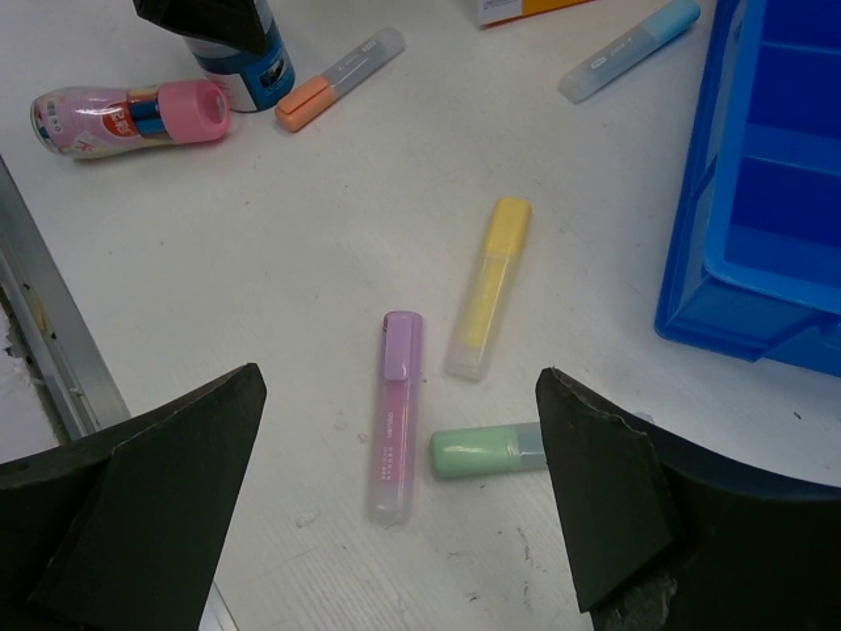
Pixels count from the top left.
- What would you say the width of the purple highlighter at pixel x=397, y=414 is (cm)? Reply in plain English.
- To grasp the purple highlighter at pixel x=397, y=414, the gripper must open about 2.1 cm.
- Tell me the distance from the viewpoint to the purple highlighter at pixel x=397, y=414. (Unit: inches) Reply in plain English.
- In this image, the depth of the purple highlighter at pixel x=397, y=414 is roughly 11.1 in.
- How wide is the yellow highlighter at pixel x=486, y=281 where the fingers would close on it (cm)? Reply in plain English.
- The true width of the yellow highlighter at pixel x=486, y=281 is 2.1 cm.
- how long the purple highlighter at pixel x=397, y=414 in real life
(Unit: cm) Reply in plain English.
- From one end to the other, the purple highlighter at pixel x=397, y=414 is roughly 11.7 cm.
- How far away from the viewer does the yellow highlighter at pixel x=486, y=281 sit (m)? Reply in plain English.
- In this image, the depth of the yellow highlighter at pixel x=486, y=281 is roughly 0.305 m.
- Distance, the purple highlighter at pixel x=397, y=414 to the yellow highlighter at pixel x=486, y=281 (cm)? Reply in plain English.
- Straight-line distance, the purple highlighter at pixel x=397, y=414 to the yellow highlighter at pixel x=486, y=281: 9.4 cm.
